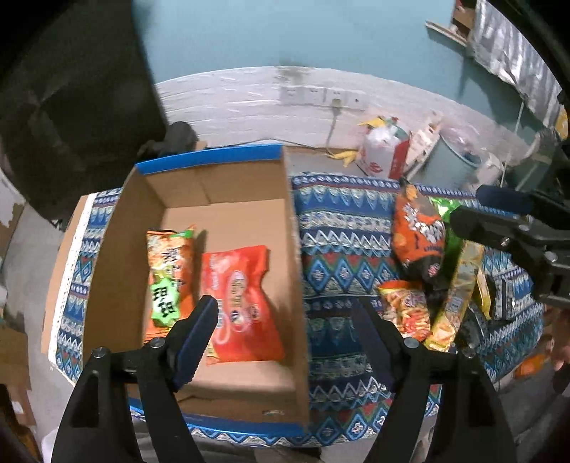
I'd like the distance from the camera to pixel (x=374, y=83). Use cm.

61.6 cm

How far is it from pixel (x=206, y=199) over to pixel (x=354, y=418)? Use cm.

37.6 cm

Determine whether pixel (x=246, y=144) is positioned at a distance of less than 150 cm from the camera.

yes

